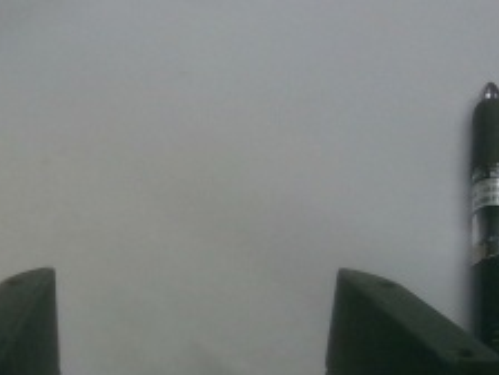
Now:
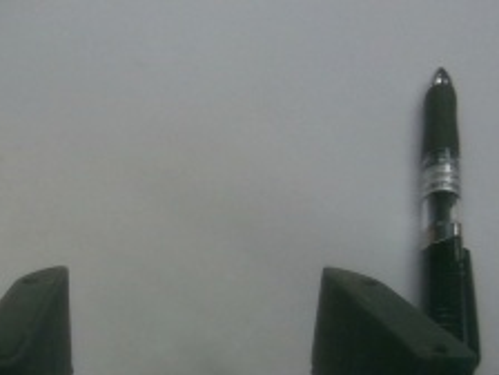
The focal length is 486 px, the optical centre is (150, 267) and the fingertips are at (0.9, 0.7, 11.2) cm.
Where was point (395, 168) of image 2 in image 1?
[442, 182]
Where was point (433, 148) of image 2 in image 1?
[483, 162]
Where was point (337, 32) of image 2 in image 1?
[381, 46]
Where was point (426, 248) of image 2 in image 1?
[477, 264]
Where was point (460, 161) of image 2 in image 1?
out of view
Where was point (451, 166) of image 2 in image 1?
out of view
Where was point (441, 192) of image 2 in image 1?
[493, 207]
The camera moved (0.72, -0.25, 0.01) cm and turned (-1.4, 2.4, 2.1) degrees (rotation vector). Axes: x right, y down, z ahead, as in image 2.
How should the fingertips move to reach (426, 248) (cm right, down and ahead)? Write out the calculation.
Match in image 1: (477, 264)
Lens distortion: small
Without the rotation = (477, 264) rotated by (1.4, -2.4, -2.1) degrees = (448, 241)
Parallax in x = 448 - 426 = 22 px
Pixels from centre = 448 - 150 = 298 px
Depth = (focal length × move right - pixels from centre × move ahead) / parallax = (486 × 0.72 - 298 × 0.01) / 22 = (349.92 - 2.98) / 22 = 346.94 / 22 = 15.8 cm
Right of the camera = (x - centre x) × depth / focal length = (426 - 150) × 15.8 / 486 = 9.0 cm
Down from the camera = (y - centre y) × depth / focal length = (248 - 267) × 15.8 / 486 = -0.6 cm
Offset = (right, down, depth) - fingertips = (9.0, -0.6, 15.8) - (0.9, 0.7, 11.2) = (8.1, -1.3, 4.6) cm
Between the fingers? no
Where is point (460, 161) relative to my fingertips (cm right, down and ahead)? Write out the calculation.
Match in image 1: out of view, so can't triangulate
Estimated depth ≈ 16.9 cm
Right of the camera = (x - centre x) × depth / focal length = (460 - 150) × 16.9 / 486 = 10.8 cm
Down from the camera = (y - centre y) × depth / focal length = (161 - 267) × 16.9 / 486 = -3.7 cm
Offset = (right, down, depth) - fingertips = (10.8, -3.7, 16.9) - (0.9, 0.7, 11.2) = (9.9, -4.4, 5.7) cm
Between the fingers? no
